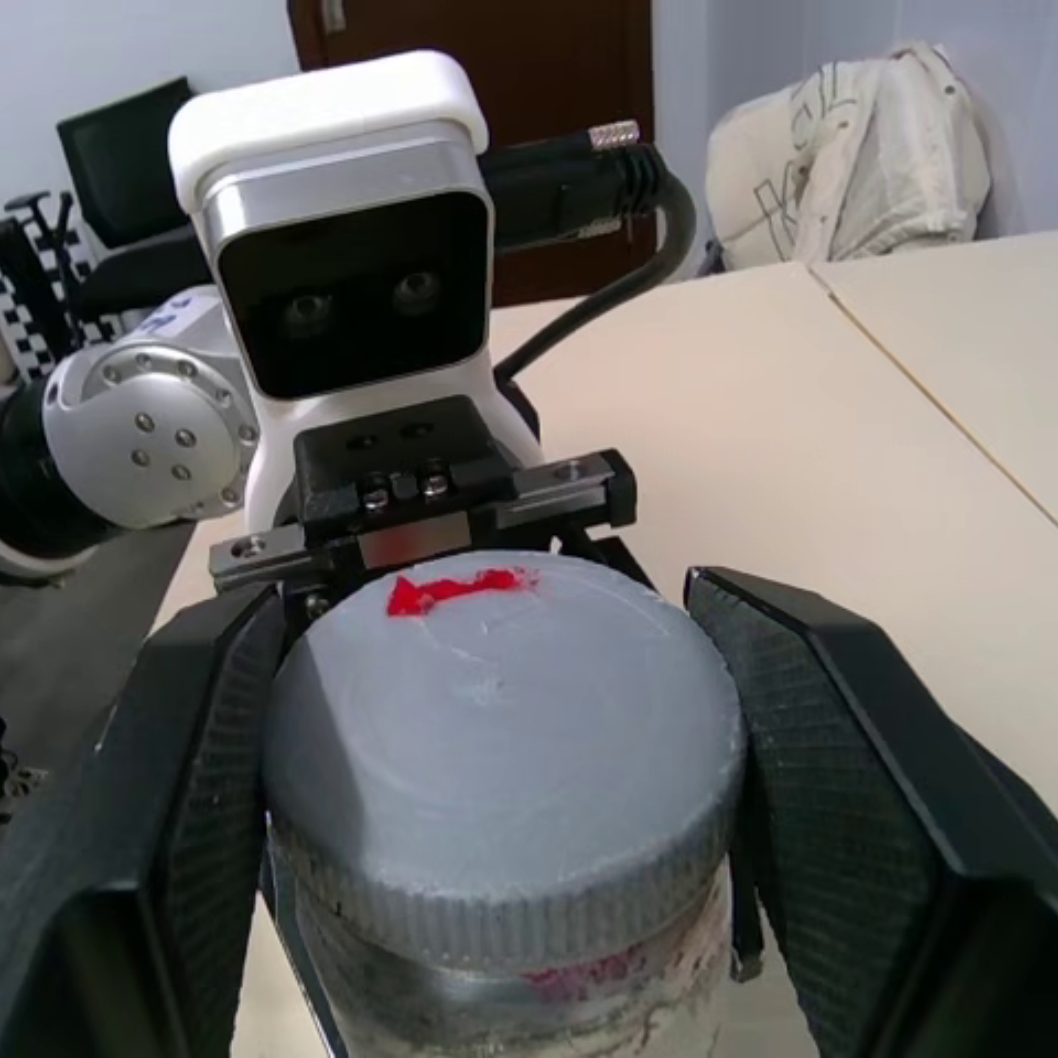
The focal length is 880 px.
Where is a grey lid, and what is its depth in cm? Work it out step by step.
Pixel: (501, 770)
Edges: (268, 747), (739, 772)
Size in the image = √((739 − 268)² + (772 − 747)²) = 472 px
Physical size ≈ 4.3 cm
Distance = focal length × physical size ÷ size in the image = 880 × 4.3 ÷ 472 = 8.0 cm
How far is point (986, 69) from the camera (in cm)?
91.3
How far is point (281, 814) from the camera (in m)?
0.079
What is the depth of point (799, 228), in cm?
105.8
